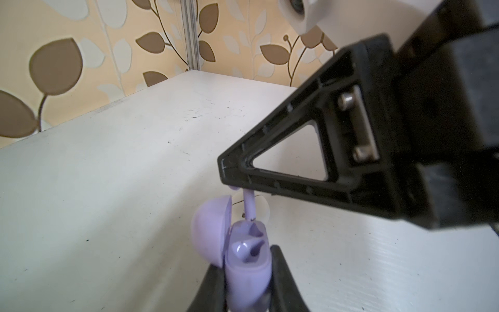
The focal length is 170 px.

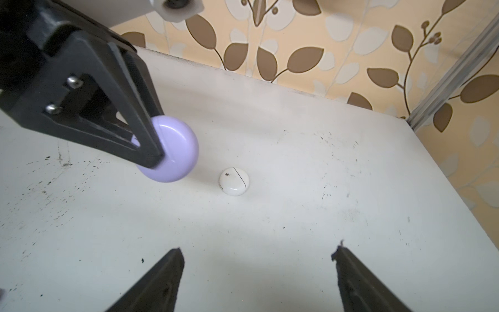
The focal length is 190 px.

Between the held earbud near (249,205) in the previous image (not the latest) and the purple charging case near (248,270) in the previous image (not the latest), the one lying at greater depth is the held earbud.
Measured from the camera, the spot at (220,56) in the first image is 69.4 cm away.
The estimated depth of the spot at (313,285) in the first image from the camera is 16.3 cm.
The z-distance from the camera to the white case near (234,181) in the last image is 30.6 cm.
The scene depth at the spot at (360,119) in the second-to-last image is 6.9 cm.
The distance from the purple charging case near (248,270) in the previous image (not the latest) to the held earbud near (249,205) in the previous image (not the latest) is 3.5 cm.
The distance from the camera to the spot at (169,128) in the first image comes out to 35.2 cm.
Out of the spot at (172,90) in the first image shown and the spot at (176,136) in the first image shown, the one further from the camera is the spot at (172,90) in the first image shown.
